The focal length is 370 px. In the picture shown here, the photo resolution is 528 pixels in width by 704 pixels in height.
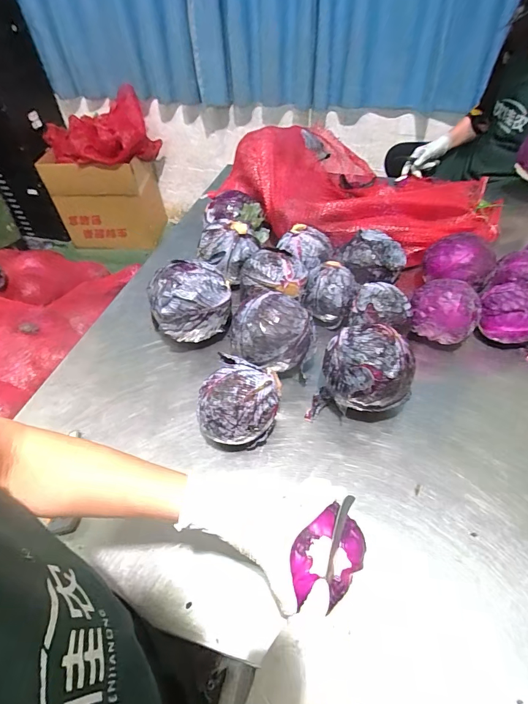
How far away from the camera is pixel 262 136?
933mm

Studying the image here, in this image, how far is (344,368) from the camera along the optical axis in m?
0.549

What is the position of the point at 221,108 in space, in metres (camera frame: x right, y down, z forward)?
(-0.215, -1.230, 1.887)

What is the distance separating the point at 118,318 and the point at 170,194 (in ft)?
5.929

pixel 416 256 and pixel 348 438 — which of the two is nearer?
pixel 348 438

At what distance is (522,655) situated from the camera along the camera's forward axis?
1.304ft

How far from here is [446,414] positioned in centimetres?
61.7

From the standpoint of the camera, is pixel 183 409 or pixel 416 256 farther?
pixel 416 256

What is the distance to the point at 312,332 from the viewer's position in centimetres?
61.7

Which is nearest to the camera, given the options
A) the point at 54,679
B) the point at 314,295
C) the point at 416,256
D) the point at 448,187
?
the point at 54,679

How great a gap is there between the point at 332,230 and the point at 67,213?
6.404ft

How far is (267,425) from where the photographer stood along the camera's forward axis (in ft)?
1.807

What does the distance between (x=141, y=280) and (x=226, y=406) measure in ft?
1.623

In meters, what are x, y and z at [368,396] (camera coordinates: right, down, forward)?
(0.152, 0.065, 0.545)

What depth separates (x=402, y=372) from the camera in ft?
1.749

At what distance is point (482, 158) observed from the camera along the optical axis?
1.354m

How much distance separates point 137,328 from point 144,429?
24.2 cm

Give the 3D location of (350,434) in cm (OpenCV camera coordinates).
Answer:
(13.7, 13.2, 59.3)

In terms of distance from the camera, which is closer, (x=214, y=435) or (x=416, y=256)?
(x=214, y=435)

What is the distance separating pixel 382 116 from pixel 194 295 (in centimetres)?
185.2

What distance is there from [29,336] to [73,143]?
4.969 ft

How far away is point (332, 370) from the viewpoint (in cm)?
56.4

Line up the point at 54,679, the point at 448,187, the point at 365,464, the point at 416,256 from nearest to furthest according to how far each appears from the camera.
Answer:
the point at 54,679 < the point at 365,464 < the point at 416,256 < the point at 448,187
